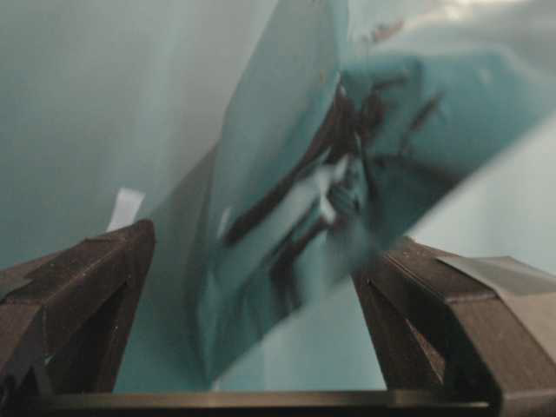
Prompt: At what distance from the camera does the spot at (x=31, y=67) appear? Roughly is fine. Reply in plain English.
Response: The spot at (x=31, y=67) sits 0.18 metres from the camera.

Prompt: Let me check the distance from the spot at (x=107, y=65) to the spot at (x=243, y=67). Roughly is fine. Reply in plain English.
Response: Taking depth into account, the spot at (x=107, y=65) and the spot at (x=243, y=67) are 0.05 metres apart.

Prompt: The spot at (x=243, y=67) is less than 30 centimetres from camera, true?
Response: Yes

